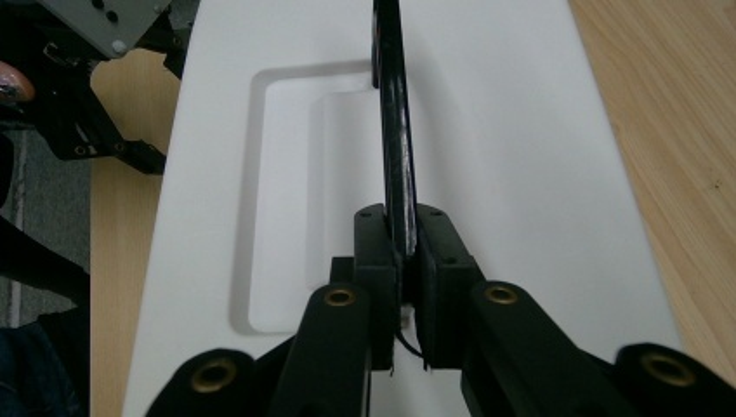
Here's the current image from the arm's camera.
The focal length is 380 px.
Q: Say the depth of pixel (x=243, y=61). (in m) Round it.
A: 0.20 m.
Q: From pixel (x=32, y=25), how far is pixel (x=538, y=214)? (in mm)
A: 260 mm.
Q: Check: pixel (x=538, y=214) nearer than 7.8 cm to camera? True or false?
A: False.
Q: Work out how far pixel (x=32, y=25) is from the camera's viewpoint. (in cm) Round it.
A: 19 cm.
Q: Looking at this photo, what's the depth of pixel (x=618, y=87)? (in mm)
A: 317 mm.
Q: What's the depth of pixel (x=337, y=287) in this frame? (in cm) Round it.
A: 7 cm.
